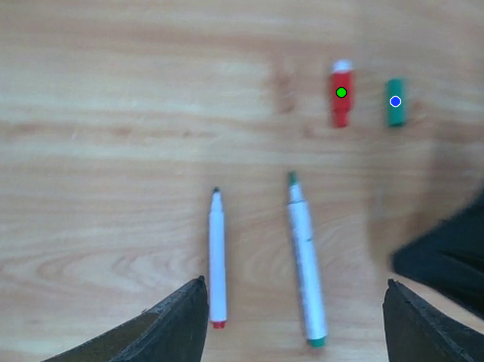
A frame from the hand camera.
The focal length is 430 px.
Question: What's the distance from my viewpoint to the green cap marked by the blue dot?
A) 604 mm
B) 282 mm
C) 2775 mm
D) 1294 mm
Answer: B

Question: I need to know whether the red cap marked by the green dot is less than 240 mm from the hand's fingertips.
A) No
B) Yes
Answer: B

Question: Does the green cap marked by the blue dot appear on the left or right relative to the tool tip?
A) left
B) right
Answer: B

